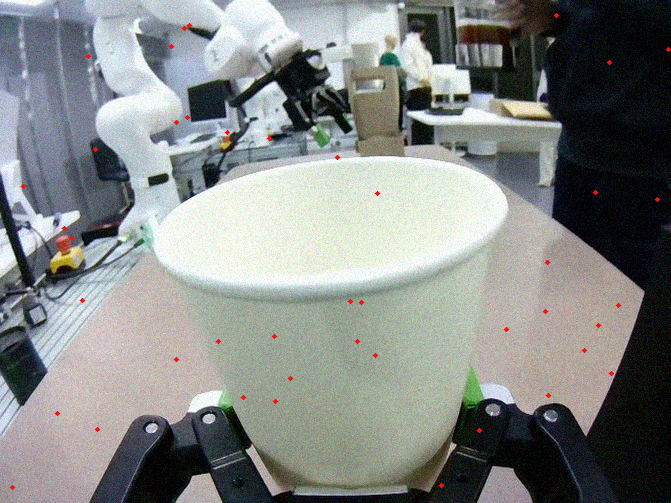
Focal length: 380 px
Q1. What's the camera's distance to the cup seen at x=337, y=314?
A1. ~6.2 centimetres

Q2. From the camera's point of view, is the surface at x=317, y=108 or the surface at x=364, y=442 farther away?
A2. The surface at x=317, y=108

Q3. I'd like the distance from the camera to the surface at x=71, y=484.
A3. ~17.7 centimetres

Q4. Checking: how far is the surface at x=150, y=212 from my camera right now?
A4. ~86.9 centimetres

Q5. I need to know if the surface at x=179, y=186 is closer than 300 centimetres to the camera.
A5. Yes

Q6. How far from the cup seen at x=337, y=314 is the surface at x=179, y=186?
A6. ~265.8 centimetres

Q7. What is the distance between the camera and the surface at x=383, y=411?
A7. ~7.6 centimetres

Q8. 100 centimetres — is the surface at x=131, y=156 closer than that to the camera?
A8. Yes

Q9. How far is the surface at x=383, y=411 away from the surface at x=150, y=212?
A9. ~93.4 centimetres

